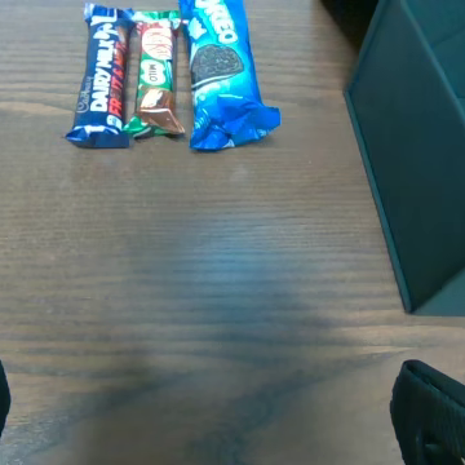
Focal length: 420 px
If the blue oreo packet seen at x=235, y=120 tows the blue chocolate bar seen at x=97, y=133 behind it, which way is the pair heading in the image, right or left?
right

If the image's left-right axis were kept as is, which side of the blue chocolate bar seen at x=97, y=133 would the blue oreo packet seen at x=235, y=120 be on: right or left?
right

